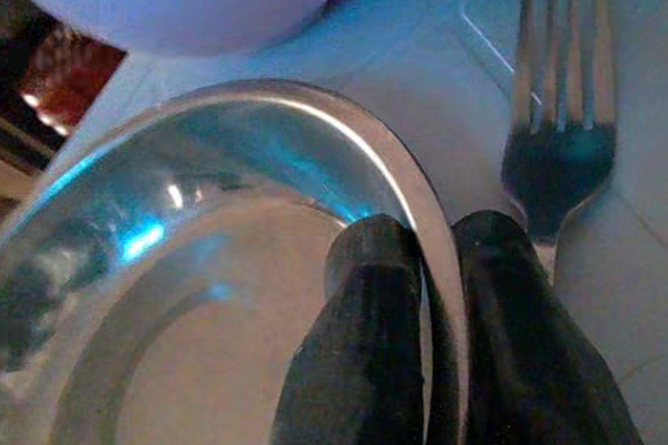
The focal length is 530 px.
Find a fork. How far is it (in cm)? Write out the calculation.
Pixel: (562, 143)
Edges: (511, 109), (614, 121)
Apparent span = √((614 − 511)² + (121 − 109)²) = 104 px
Actual span ≈ 2.4 cm
Distance = focal length × actual span ÷ apparent span = 530 × 2.4 ÷ 104 = 12.2 cm
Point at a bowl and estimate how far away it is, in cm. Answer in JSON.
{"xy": [142, 306], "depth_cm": 15.2}
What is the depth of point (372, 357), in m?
0.062
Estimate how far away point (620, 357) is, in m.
0.096
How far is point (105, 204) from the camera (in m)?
0.153
